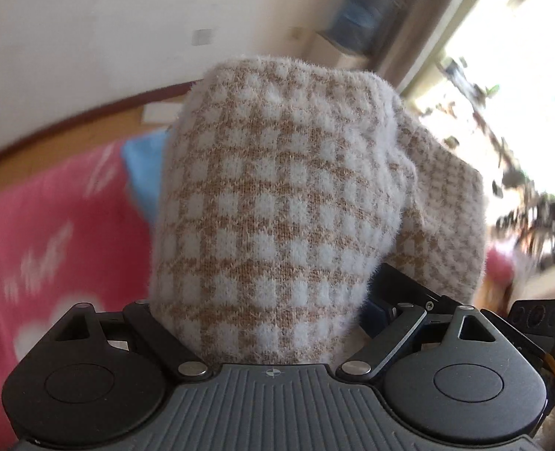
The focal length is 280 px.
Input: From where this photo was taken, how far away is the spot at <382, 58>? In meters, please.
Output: It's about 1.134 meters away.
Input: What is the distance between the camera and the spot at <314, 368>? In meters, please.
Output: 0.063 meters from the camera.
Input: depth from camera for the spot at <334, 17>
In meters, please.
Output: The spot at <334, 17> sits about 0.998 meters away.
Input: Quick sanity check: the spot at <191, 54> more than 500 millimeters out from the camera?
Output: Yes
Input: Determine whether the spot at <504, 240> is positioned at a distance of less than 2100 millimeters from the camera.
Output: Yes
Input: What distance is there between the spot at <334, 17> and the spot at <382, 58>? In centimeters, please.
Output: About 32.3 centimeters apart.
